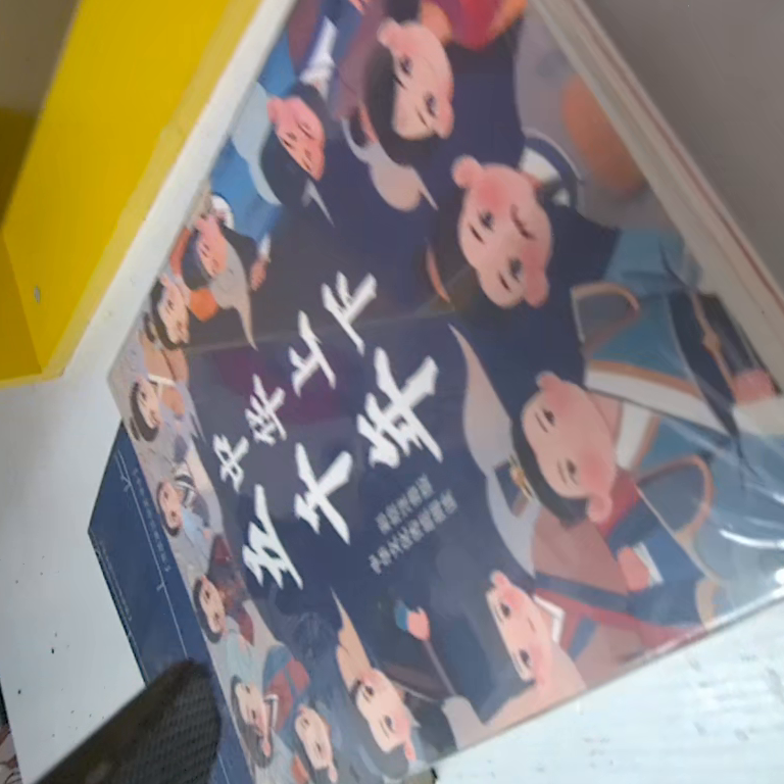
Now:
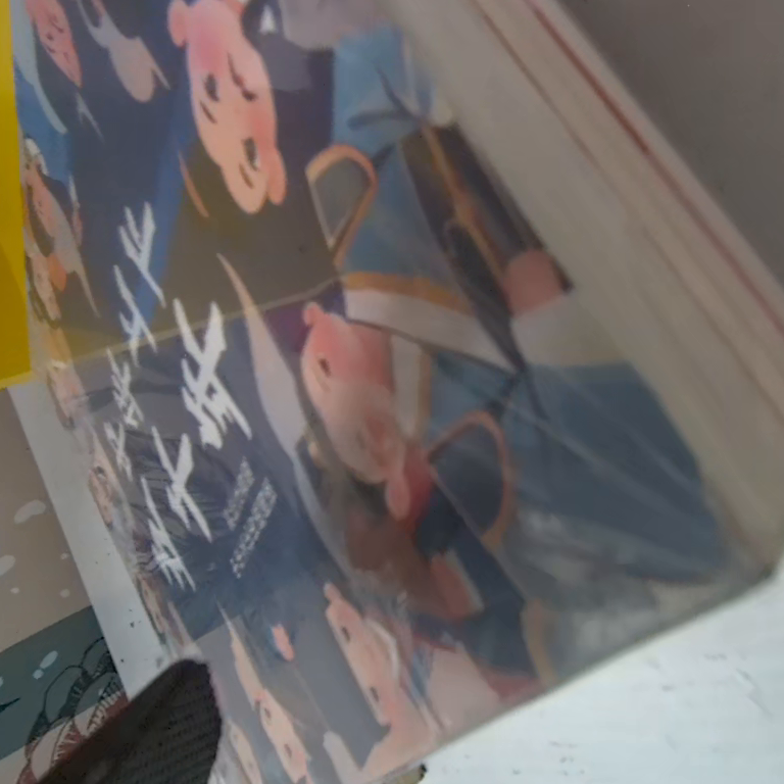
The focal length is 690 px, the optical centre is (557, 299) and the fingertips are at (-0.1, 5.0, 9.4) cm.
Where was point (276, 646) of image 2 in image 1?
[407, 627]
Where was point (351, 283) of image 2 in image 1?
[595, 366]
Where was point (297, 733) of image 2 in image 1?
[407, 703]
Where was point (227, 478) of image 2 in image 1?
[394, 490]
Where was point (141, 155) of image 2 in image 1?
[379, 243]
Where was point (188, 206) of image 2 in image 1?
[426, 288]
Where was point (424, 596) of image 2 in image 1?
[605, 577]
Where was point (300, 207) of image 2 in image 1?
[557, 311]
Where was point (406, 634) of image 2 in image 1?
[577, 605]
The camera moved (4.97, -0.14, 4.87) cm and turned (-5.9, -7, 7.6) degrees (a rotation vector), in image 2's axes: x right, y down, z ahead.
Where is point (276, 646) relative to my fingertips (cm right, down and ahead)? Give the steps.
In image 1: (407, 627)
Lens distortion: small
Without the rotation = (407, 627) rotated by (5.9, 7, -7.6) degrees = (535, 550)
Disparity in x = 535 - 276 = 259 px
Pixels from centre = 535 - 557 = -22 px
Depth = (focal length * move right - pixels from centre * move ahead) / disparity = (690 * 4.97 - (-22) * 4.87) / 259 = (3429.3 - (-107.14)) / 259 = 3536.44 / 259 = 13.7 cm
Right of the camera: about -5.6 cm
Down from the camera: about 6.5 cm
Offset = (right, down, depth) - fingertips = (-5.6, 6.5, 13.7) - (-0.1, 5.0, 9.4) = (-5.5, 1.5, 4.3) cm
Between the fingers? no
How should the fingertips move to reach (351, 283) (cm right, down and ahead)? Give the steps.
In image 1: (595, 366)
Lens distortion: small
Without the rotation = (595, 366) rotated by (5.9, 7, -7.6) degrees = (684, 284)
Disparity in x = 684 - 351 = 333 px
Pixels from centre = 684 - 557 = 127 px
Depth = (focal length * move right - pixels from centre * move ahead) / disparity = (690 * 4.97 - 127 * 4.87) / 333 = (3429.3 - 618.49) / 333 = 2810.81 / 333 = 8.4 cm
Right of the camera = (x - centre x) * depth / focal length = (351 - 557) * 8.4 / 690 = -2.5 cm
Down from the camera = (y - centre y) * depth / focal length = (283 - 299) * 8.4 / 690 = -0.2 cm
Offset = (right, down, depth) - fingertips = (-2.5, -0.2, 8.4) - (-0.1, 5.0, 9.4) = (-2.4, -5.2, -1.0) cm
Between the fingers? no
